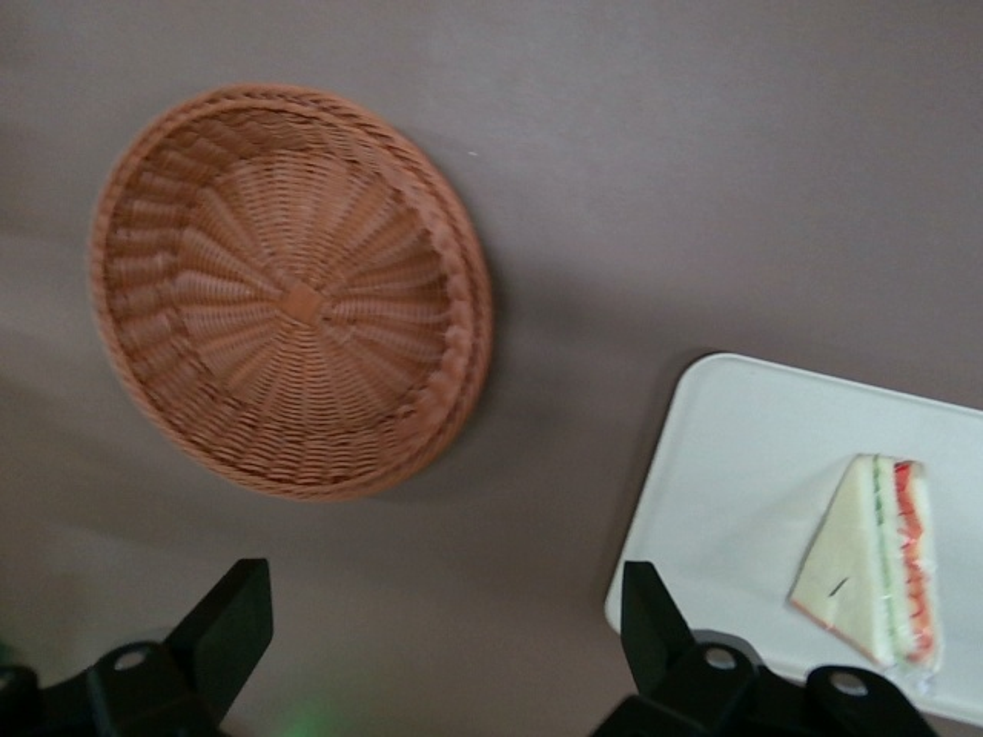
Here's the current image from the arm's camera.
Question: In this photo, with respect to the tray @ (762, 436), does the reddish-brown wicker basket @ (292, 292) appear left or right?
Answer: left

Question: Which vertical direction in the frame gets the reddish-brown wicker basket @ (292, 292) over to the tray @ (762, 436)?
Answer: down

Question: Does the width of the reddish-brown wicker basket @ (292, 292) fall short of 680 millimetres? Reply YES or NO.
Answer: YES

